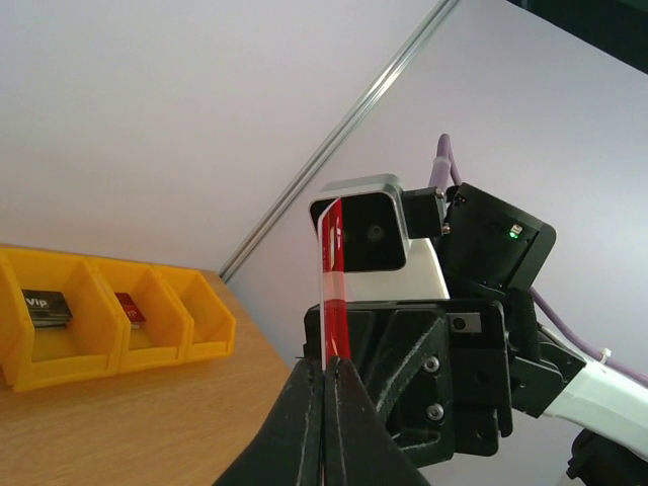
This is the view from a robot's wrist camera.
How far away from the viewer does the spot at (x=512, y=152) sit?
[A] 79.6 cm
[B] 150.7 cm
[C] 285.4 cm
A
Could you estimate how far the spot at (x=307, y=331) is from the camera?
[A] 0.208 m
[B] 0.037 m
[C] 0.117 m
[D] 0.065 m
A
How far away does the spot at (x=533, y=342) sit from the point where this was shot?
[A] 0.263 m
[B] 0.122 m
A
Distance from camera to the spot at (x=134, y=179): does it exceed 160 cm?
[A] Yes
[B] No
B
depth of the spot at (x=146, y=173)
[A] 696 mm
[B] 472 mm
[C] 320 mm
A
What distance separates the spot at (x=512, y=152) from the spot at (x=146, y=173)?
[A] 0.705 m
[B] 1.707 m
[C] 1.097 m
A
